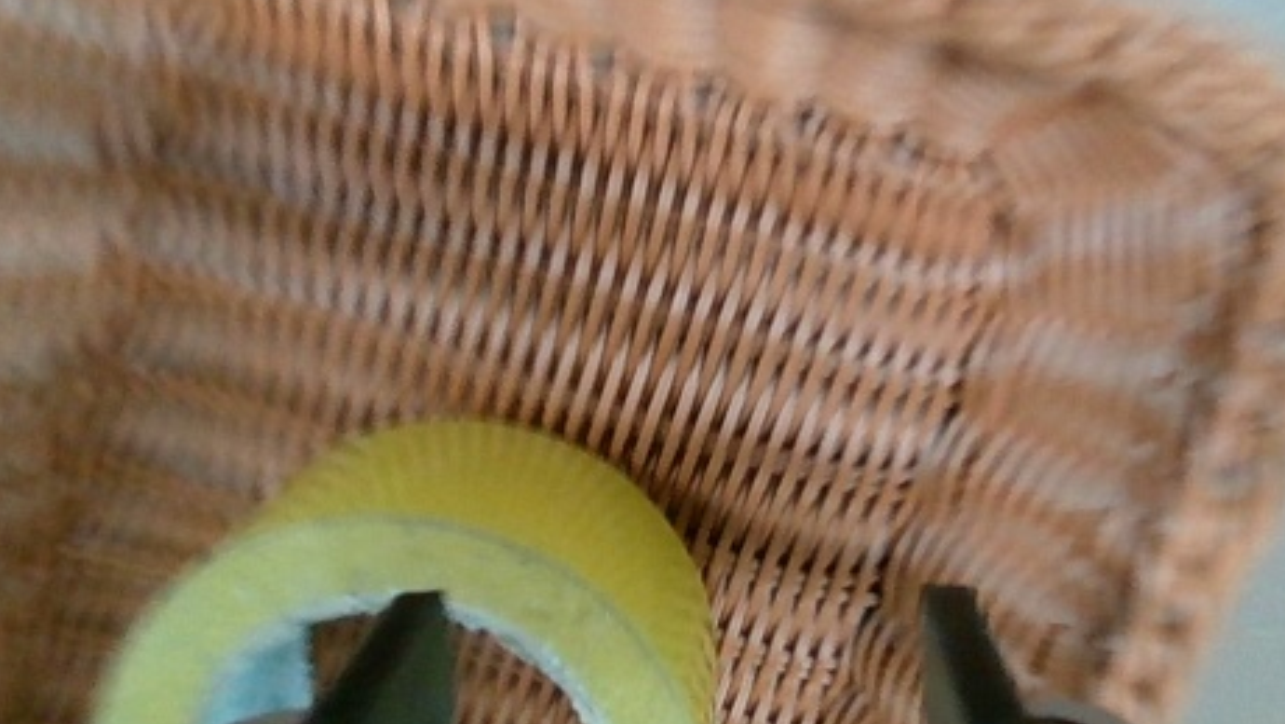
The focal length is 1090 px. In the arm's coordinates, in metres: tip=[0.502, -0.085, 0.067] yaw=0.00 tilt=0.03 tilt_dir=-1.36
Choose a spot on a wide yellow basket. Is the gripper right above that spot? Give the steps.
Wide yellow basket: pixel (322, 90)
Going straight down, the gripper lands at: (699, 473)
Offset right in the image ≈ -0.074 m
Offset up in the image ≈ 0.082 m
Image right, in the arm's axes = (cos(yaw), sin(yaw)) = (cos(0.00), sin(0.00)) = (1.000, 0.000)
Image up, in the arm's axes = (-sin(yaw), cos(yaw)) = (0.000, 1.000)
Move = offset right × image right + offset up × image up = -0.074 × (1.000, 0.000) + 0.082 × (0.000, 1.000) = (-0.074, 0.082) m
Goal = tip + move = (0.502, -0.085) + (-0.074, 0.082) = (0.428, -0.003) m
Length of the move = √((-0.074)² + 0.082²) = 0.110 m
Lined up (within 0.02 m)? 0.110 ≥ 0.02, so no
